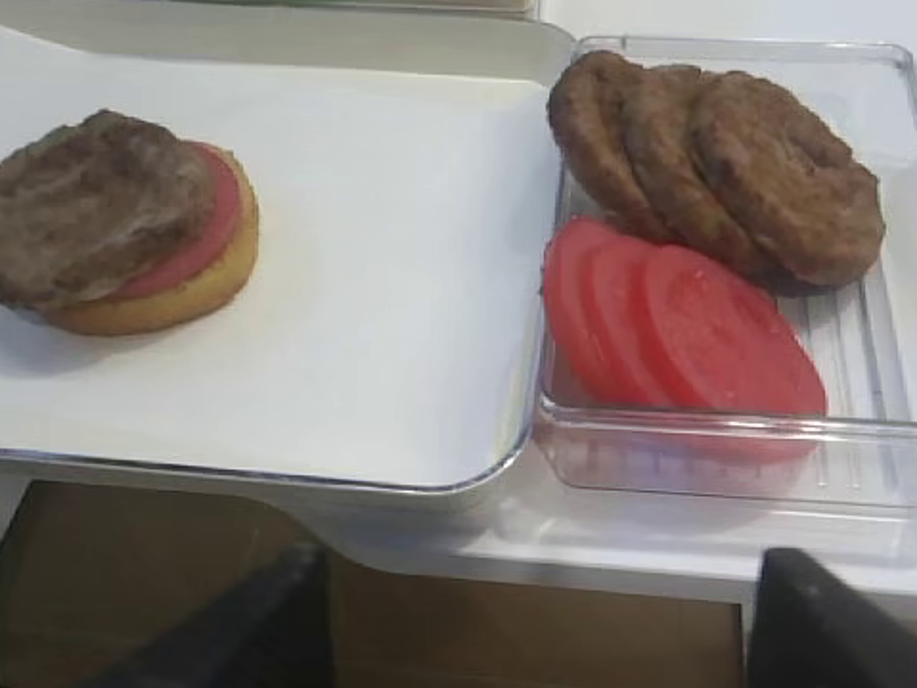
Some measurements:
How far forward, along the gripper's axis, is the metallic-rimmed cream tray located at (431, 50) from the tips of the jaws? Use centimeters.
approximately 36.4 cm
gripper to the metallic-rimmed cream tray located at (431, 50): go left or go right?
left
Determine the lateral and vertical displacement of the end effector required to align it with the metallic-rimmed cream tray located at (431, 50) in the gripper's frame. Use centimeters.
5.0 cm left, 6.8 cm up
